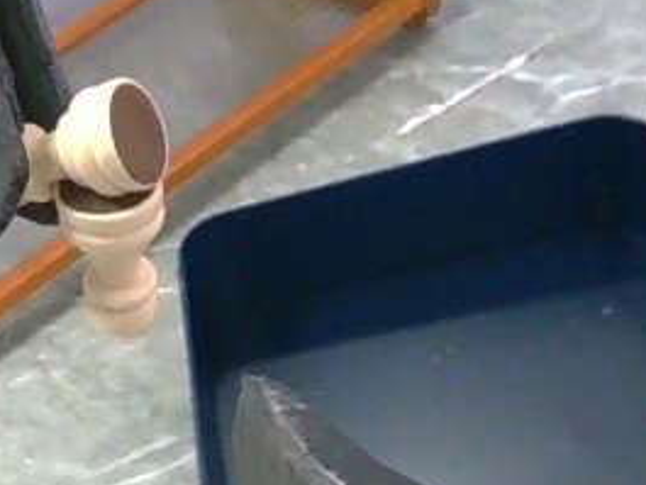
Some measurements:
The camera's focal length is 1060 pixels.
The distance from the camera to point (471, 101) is 55.2cm.
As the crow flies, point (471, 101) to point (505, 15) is 7.5cm.
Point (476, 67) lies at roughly 57.4cm from the camera.
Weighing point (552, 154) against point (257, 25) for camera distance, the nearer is point (552, 154).
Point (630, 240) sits 45.6cm from the camera.
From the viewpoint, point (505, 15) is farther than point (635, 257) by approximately 15.3cm.
